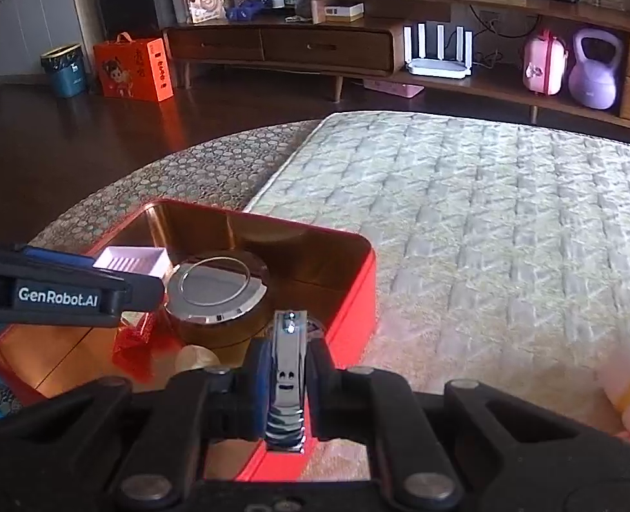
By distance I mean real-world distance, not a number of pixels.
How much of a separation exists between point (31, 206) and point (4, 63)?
7.894 feet

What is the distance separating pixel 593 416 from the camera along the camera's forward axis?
240 mm

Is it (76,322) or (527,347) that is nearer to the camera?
(76,322)

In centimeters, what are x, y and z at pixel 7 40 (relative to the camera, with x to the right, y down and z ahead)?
(-227.7, -159.5, 277.8)

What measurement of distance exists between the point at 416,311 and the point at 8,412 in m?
0.295

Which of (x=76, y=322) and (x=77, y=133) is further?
(x=77, y=133)

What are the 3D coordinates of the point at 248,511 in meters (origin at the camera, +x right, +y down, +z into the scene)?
(-0.008, 0.031, 0.053)

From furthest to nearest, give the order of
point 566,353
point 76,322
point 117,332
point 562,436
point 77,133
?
1. point 77,133
2. point 117,332
3. point 566,353
4. point 76,322
5. point 562,436

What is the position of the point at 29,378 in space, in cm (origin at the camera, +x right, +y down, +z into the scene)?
(-18.4, 8.2, 26.6)

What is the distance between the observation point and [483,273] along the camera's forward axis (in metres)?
0.350

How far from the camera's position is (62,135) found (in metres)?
2.009

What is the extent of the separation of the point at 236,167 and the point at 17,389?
0.351 m

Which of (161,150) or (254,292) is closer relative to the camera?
(254,292)

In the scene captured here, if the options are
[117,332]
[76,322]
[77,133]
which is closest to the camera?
[76,322]

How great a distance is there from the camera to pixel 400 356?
0.972 ft

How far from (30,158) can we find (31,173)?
0.174 meters

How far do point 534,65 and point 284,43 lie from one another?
3.197 ft

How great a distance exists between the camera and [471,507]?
54 millimetres

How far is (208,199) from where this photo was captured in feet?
1.558

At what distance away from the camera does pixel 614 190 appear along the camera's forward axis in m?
0.419

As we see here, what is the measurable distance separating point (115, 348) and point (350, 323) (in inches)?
6.25

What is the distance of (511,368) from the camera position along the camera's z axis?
278 mm

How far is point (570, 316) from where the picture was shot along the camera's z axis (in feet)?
0.996
